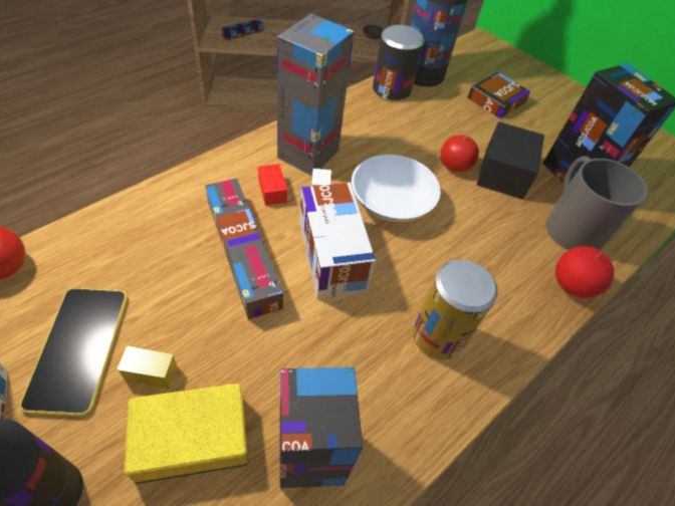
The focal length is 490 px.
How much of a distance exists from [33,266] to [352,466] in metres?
0.477

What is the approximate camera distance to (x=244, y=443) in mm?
474

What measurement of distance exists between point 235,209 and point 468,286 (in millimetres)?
324

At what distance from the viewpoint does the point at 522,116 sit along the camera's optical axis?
35.91 inches

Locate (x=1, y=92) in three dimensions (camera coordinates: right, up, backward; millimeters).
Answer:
(-1571, 748, -2217)

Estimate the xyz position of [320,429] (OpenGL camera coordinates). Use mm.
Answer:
(-14, -143, -395)

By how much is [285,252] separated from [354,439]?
327mm

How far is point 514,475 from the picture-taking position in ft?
4.667

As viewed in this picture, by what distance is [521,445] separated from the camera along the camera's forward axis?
1477 millimetres

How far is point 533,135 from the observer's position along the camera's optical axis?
785mm

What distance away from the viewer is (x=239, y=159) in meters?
0.773

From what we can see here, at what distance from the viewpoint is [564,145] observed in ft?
2.574

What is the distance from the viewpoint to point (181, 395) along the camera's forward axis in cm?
49.6

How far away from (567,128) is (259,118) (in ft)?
5.675

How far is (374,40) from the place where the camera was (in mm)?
2225

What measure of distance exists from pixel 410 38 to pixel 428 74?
0.345ft

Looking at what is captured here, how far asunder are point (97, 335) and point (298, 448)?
311 millimetres

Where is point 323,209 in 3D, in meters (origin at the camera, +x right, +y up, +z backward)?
(-0.018, 0.056, -0.629)
